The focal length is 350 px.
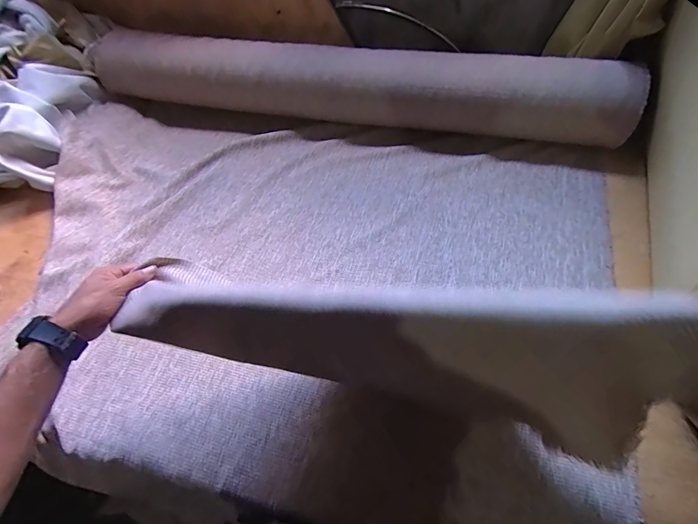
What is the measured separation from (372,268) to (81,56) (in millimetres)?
1193

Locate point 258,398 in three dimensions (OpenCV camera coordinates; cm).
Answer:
(-16.8, 25.3, 64.2)

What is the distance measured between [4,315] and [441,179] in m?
1.09

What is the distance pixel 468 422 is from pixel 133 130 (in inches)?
49.17

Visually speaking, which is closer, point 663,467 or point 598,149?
point 663,467

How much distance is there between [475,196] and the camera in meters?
0.88

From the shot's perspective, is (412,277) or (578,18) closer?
(412,277)

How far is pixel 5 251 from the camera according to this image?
35.41 inches

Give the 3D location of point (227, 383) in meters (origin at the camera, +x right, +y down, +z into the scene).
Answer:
(-0.232, 0.232, 0.660)

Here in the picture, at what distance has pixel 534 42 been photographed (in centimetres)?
107.5

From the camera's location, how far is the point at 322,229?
863 millimetres

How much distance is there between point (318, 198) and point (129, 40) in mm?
783

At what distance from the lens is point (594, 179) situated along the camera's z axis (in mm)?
892

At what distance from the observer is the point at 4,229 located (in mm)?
888

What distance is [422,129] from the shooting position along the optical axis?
98.1 centimetres

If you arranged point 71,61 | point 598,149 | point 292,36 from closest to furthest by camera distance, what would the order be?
1. point 598,149
2. point 71,61
3. point 292,36

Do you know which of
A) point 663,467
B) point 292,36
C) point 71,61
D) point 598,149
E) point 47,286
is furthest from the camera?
point 292,36

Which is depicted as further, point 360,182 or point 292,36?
point 292,36

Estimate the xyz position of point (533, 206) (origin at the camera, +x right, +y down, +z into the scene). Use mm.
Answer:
(455, -136, 851)

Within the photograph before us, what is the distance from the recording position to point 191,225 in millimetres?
901

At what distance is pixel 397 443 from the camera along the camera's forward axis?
562 mm

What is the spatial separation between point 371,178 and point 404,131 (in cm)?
18.0

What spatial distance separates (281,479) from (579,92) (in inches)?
40.34
